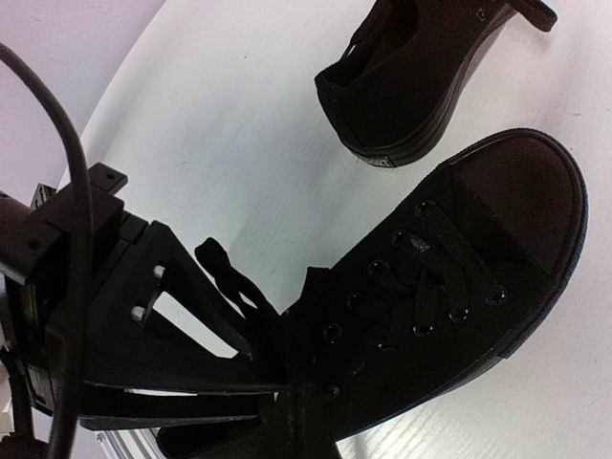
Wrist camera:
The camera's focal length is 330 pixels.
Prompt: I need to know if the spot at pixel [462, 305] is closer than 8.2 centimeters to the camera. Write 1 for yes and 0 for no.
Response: 0

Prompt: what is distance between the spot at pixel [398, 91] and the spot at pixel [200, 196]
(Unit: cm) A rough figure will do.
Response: 19

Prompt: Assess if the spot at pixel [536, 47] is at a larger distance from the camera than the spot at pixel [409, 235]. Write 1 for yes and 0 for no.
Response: 1

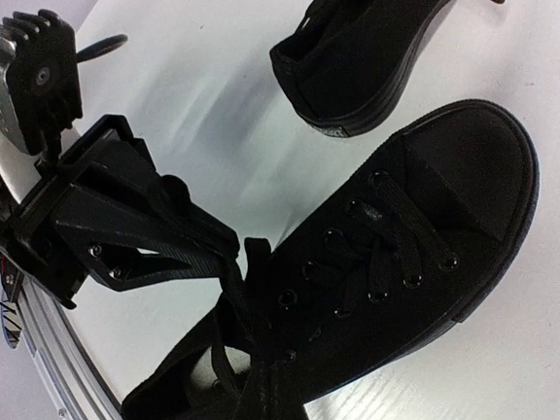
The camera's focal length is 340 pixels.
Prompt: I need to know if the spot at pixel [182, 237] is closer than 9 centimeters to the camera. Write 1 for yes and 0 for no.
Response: 0

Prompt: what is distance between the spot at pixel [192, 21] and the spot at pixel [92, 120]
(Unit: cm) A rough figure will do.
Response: 16

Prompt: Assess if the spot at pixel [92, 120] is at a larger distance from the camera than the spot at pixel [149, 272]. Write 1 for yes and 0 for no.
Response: 1

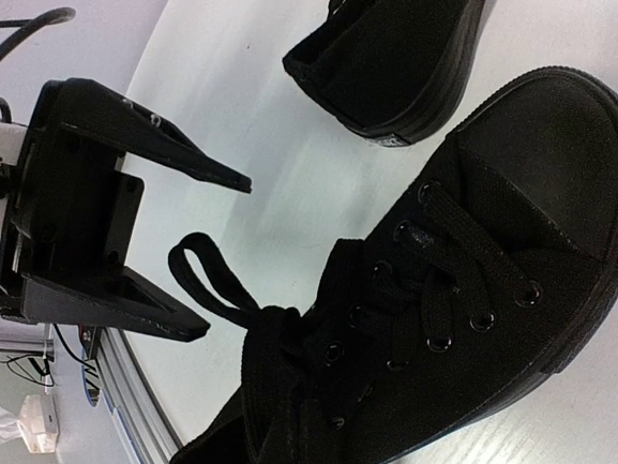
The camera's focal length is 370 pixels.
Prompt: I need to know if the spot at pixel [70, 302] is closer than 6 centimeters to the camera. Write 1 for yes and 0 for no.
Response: 0

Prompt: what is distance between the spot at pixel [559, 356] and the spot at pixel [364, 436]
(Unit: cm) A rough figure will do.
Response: 7

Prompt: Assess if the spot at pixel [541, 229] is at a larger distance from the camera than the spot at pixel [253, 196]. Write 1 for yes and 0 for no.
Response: 0

